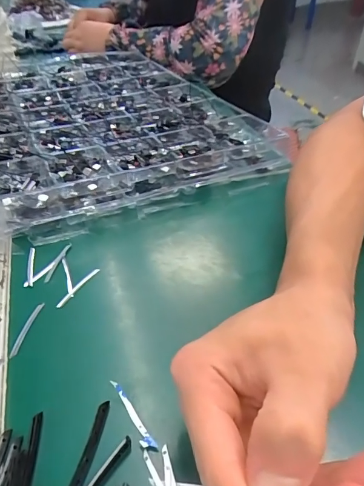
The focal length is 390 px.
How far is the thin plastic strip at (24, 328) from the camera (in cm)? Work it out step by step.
Edges: (40, 303), (10, 358)
Actual size ≈ 4.2 cm
Size in pixels = √((40 − 10)² + (358 − 303)²) = 63 px
Depth = focal length × actual size ÷ size in pixels = 390 × 4.2 ÷ 63 = 26.0 cm
